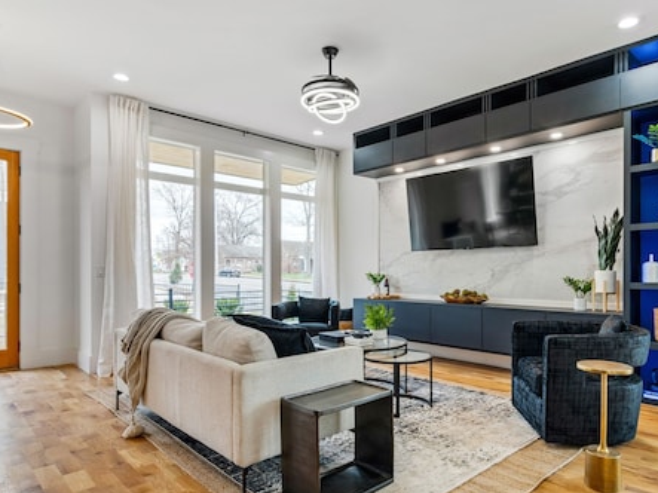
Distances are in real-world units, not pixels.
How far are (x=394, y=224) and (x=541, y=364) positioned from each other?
12.4 ft

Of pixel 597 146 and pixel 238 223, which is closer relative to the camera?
pixel 597 146

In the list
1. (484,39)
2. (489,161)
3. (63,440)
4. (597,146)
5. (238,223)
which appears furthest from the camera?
(238,223)

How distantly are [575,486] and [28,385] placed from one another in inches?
195

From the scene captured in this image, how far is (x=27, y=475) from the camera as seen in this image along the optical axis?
8.80ft

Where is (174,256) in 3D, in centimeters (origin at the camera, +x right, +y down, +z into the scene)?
(-200, 14, 615)

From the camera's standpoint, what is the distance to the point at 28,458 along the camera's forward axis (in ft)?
9.62

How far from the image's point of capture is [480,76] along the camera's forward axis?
4.63 m

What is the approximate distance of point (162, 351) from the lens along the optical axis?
121 inches

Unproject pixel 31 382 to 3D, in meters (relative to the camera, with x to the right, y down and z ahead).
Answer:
(-3.02, 1.40, 4.86)

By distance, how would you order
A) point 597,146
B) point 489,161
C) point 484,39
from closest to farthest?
point 484,39 → point 597,146 → point 489,161

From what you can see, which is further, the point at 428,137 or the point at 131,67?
the point at 428,137

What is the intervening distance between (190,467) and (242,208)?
4.50 m

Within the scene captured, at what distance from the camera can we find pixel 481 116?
5.00 metres

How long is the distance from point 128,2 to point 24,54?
1621mm

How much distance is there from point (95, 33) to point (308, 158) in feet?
12.3

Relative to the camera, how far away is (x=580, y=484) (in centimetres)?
229

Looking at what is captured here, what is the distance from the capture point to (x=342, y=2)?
342cm

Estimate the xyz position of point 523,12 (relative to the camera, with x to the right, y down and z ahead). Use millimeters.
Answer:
(1492, -1776, 3434)

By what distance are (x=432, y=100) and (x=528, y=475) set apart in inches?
165

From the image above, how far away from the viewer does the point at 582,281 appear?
4516 millimetres

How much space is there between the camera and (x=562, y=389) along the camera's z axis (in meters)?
2.76

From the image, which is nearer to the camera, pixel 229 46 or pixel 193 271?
pixel 229 46
